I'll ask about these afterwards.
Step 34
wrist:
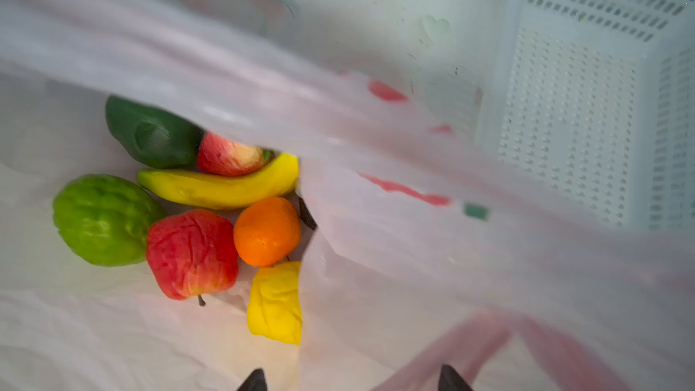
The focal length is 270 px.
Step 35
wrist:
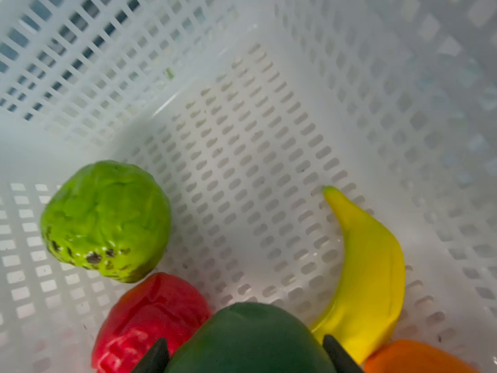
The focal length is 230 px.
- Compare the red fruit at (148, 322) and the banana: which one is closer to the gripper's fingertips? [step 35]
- the red fruit
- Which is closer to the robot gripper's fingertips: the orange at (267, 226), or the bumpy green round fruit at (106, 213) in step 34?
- the orange
